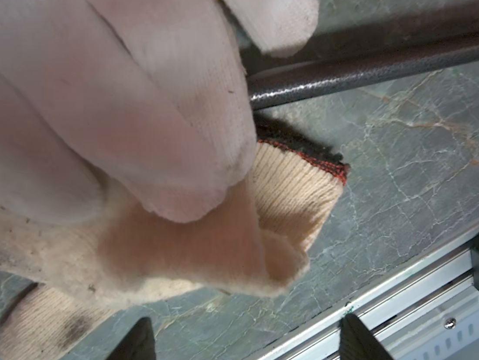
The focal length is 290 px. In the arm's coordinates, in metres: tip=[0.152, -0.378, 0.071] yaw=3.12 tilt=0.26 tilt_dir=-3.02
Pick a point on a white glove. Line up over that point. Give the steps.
White glove: at (34, 37)
Going straight down, the gripper lands at: (217, 221)
Offset right in the image ≈ -0.048 m
Offset up in the image ≈ 0.082 m
Image right, in the arm's axes = (cos(yaw), sin(yaw)) = (cos(3.12), sin(3.12)) = (-1.000, 0.022)
Image up, in the arm's axes = (-sin(yaw), cos(yaw)) = (-0.022, -1.000)
Move = offset right * image right + offset up * image up = -0.048 * (-1.000, 0.022) + 0.082 * (-0.022, -1.000) = (0.046, -0.083) m
Target = tip + move = (0.152, -0.378) + (0.046, -0.083) = (0.198, -0.461) m
Distance to move = sqrt(0.046^2 + (-0.083)^2) = 0.095 m
Lined up before the move (within 0.02 m)? 0.095 >= 0.02, so no
